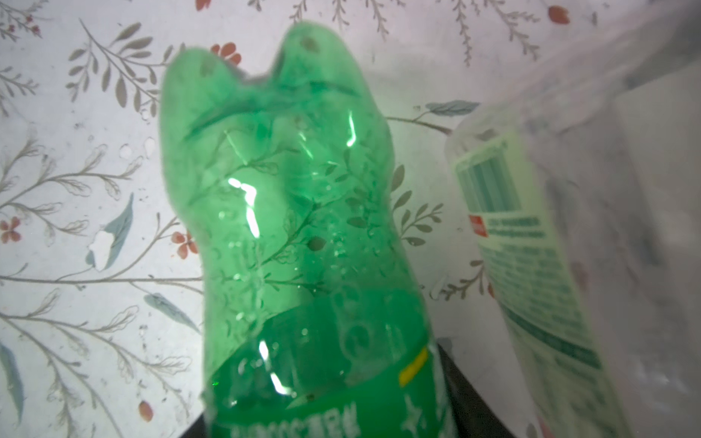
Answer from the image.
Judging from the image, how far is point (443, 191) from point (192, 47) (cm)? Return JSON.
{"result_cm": 13.1}
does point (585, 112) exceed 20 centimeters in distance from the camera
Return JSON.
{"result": false}
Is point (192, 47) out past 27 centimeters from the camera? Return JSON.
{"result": false}
